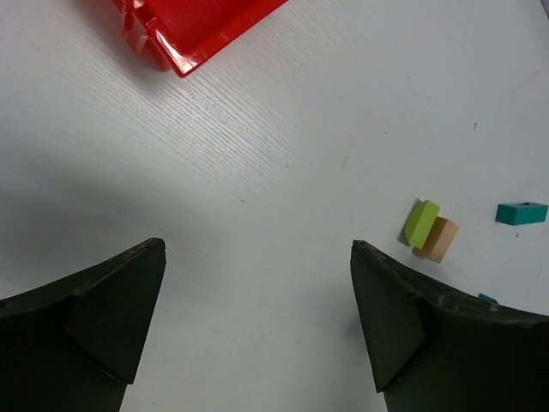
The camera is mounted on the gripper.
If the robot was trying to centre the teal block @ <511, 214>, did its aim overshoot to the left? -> yes
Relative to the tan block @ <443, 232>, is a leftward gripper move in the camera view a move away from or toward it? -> away from
